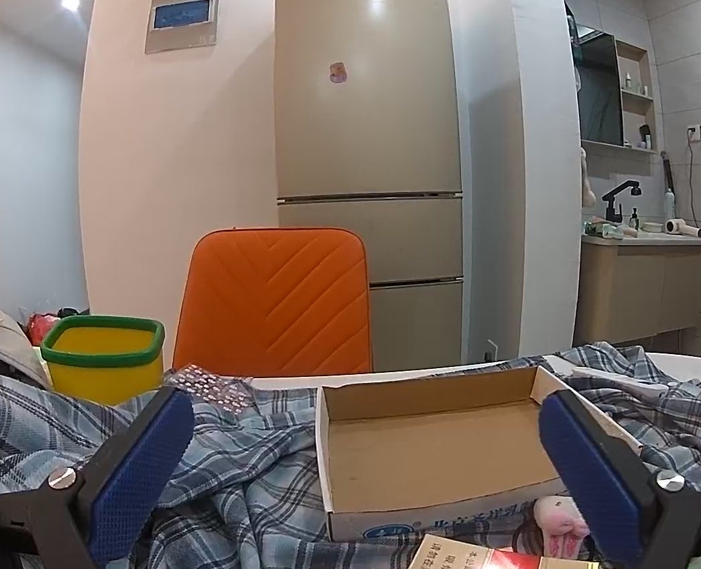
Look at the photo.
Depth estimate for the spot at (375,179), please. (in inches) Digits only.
43
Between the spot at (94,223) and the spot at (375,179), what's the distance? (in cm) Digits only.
122
